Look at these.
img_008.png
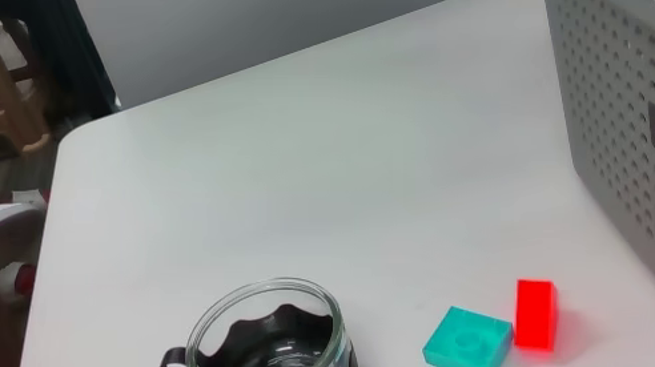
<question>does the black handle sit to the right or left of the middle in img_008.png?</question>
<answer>left</answer>
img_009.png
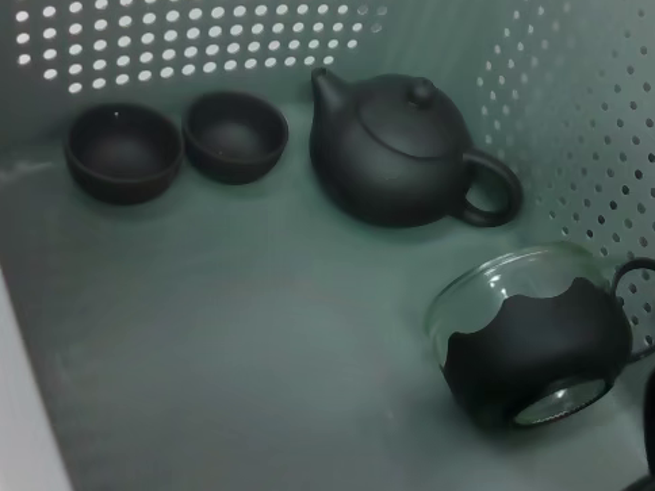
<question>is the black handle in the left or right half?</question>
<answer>right</answer>
